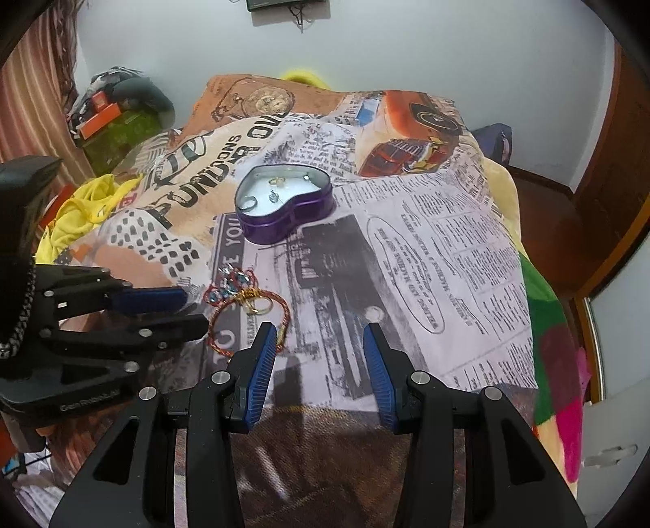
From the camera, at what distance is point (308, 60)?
0.99 m

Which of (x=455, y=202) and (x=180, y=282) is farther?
(x=455, y=202)

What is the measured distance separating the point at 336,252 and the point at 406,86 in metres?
1.34

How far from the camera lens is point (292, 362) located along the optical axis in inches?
5.77

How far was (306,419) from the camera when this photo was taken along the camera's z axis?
119mm

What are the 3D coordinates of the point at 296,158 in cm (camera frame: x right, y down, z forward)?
(-2.7, -14.6, 31.1)

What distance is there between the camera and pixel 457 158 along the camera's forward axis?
1.078 feet

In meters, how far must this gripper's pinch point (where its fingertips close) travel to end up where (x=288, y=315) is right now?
0.05

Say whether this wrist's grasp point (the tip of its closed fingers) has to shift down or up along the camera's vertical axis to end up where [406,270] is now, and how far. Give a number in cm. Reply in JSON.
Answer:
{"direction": "up", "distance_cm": 3.5}

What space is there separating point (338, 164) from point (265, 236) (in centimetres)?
14.9

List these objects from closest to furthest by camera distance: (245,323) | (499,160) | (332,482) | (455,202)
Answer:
1. (332,482)
2. (245,323)
3. (455,202)
4. (499,160)

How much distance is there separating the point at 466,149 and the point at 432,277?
339 mm

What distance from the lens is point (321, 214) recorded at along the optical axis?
0.25 metres

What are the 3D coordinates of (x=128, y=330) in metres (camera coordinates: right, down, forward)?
(-0.102, 0.034, 0.105)

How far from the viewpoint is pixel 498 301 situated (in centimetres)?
16.7

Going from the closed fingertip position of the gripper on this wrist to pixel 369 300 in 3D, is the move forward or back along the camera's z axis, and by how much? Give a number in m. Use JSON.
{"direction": "forward", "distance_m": 0.043}

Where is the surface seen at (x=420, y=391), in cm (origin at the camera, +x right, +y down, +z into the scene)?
(3.3, 4.0, 6.9)

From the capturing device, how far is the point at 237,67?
103.5 cm

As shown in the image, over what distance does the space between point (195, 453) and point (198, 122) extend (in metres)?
0.69

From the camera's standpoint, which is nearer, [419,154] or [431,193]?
[431,193]

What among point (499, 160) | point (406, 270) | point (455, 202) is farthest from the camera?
point (499, 160)

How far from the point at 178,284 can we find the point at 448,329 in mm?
210

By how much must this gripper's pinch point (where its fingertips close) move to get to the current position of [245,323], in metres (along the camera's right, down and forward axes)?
(-0.051, 0.002, 0.041)

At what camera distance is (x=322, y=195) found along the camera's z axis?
9.22 inches

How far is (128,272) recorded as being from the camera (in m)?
0.18

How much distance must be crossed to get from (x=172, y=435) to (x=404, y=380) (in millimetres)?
83

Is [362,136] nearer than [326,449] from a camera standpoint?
No
